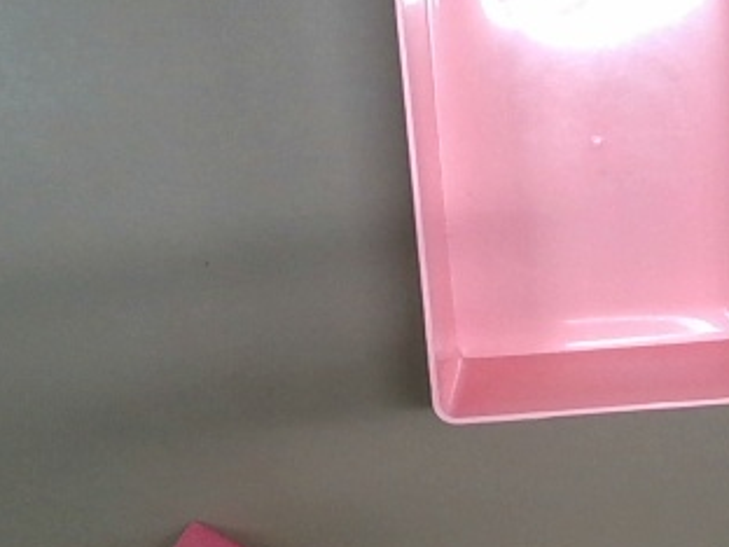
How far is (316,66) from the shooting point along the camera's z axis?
2.060ft

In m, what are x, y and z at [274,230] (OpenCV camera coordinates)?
(-0.062, -0.031, 0.659)

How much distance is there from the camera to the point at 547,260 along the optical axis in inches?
24.97

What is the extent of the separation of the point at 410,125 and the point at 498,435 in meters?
0.258

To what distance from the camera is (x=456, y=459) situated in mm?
679

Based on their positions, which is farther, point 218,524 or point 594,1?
point 218,524

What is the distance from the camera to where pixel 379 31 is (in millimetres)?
616

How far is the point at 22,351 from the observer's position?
709 millimetres

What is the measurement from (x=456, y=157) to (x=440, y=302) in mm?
104

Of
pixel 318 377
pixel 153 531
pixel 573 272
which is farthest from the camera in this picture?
pixel 153 531

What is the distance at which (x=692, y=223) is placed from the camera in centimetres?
61.1

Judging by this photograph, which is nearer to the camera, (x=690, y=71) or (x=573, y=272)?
(x=690, y=71)

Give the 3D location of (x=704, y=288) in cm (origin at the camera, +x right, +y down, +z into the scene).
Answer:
(24.3, 1.1, 62.1)

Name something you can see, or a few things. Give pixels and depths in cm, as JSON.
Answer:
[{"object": "pink bin", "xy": [414, 148], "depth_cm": 53.9}]

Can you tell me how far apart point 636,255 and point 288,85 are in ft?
0.888

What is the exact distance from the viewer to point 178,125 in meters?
0.652

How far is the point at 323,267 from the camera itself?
0.660 metres

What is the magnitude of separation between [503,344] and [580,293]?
0.067 metres
